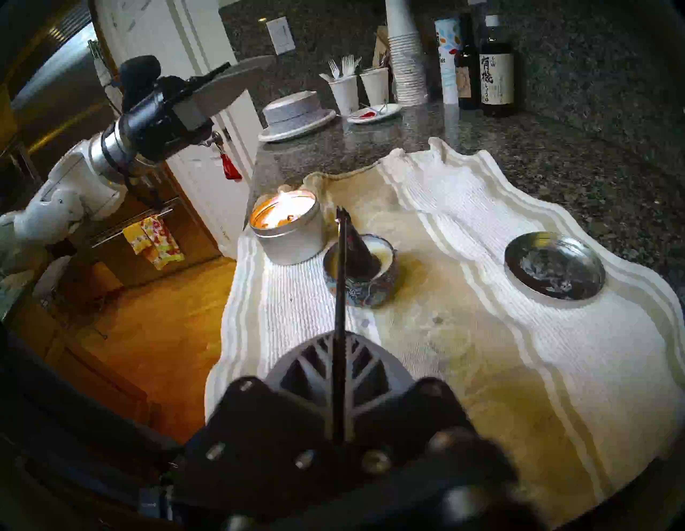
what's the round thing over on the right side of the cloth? it's a shallow, round metal lid or dish.
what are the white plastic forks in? the forks are standing in a white cup at the back of the counter.
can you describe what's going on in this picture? a robot gripper is reaching over a striped cloth on a kitchen counter with a few small containers on it, while another robot arm is visible on the left.
Using depth, how far is the small tin at pixel [361, 285] from the point at [326, 399]? Somewhere around 4.4 in.
depth of the small tin at pixel [361, 285] 7.3 in or so.
So how far away from us is the point at [254, 349] in this picture? Its depth is about 8.6 in.
What depth does the camera see the point at [356, 303] at? The camera is 8.4 in from the point at [356, 303].
